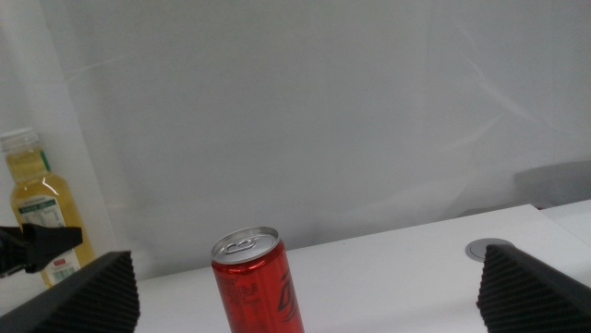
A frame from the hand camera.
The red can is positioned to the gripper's left.
